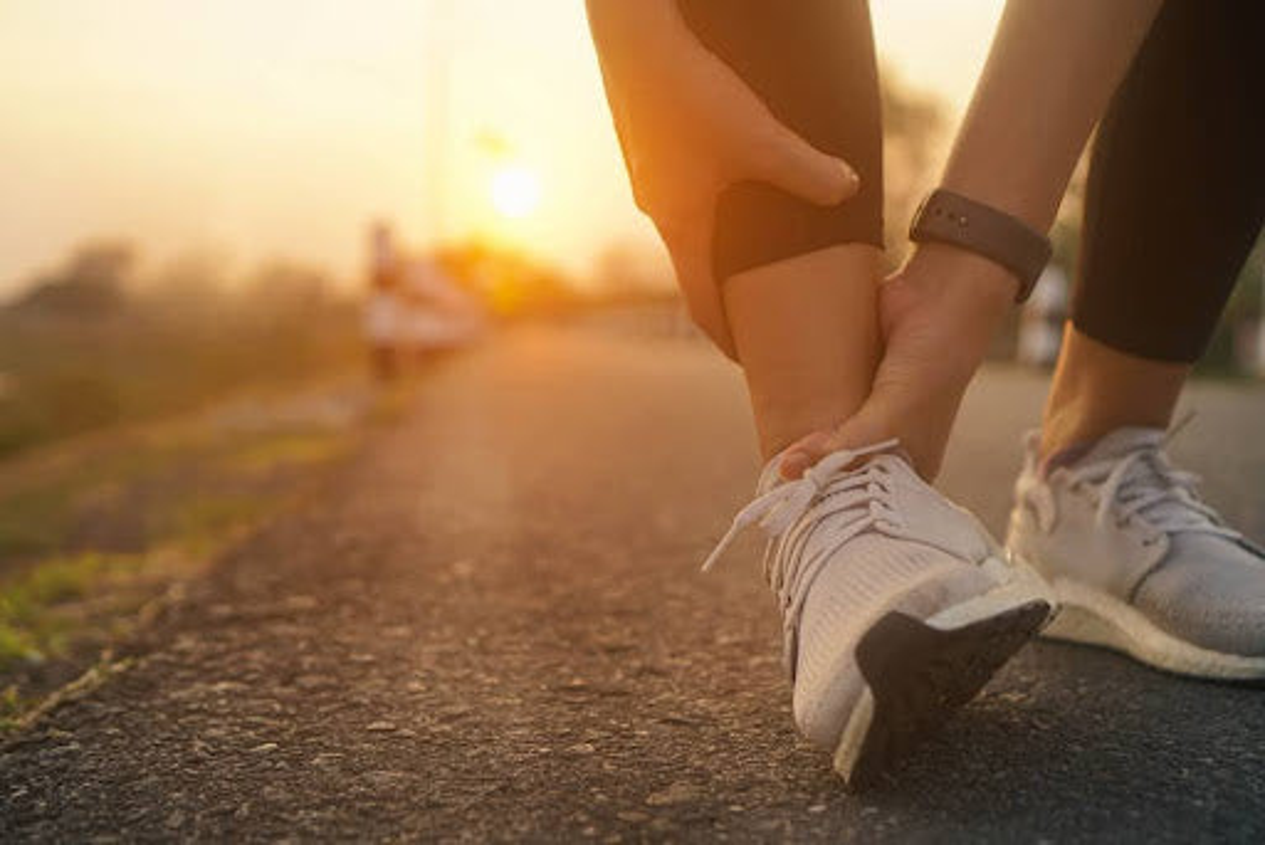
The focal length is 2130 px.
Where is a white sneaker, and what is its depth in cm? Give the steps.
Pixel: (883, 604)
Endpoints: (836, 453), (925, 735)
Span in pixels = √((925 − 836)² + (735 − 453)²) = 296 px
Real span ≈ 14.2 cm
Depth = focal length × real span / span in pixels = 2130 × 14.2 / 296 = 102.2 cm
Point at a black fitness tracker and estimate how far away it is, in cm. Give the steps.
Pixel: (984, 235)
Endpoints: (920, 206), (1043, 265)
Span in pixels = √((1043 − 920)² + (265 − 206)²) = 136 px
Real span ≈ 7.2 cm
Depth = focal length × real span / span in pixels = 2130 × 7.2 / 136 = 112.8 cm
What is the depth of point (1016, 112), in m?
1.134
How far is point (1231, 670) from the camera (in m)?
1.195
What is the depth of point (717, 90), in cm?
111.2
